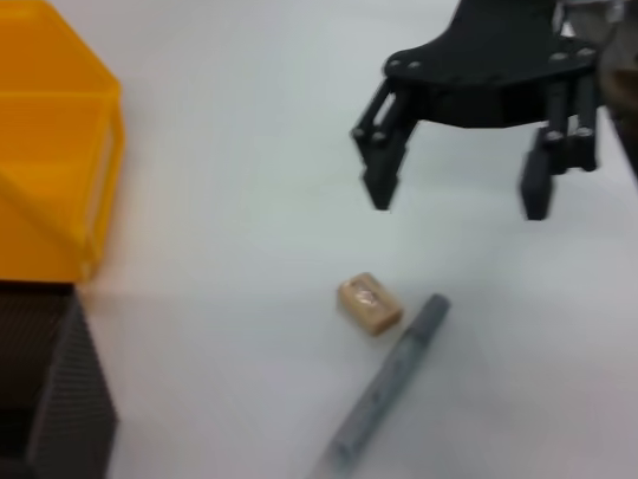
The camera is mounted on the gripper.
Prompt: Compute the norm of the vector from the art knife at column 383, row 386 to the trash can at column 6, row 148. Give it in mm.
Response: 293 mm.

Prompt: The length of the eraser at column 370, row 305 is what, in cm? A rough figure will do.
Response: 4 cm.

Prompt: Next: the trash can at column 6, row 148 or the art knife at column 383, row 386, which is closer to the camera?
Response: The art knife.

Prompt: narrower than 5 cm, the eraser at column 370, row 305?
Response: Yes.

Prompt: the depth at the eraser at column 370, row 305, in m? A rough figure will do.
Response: 0.40 m.

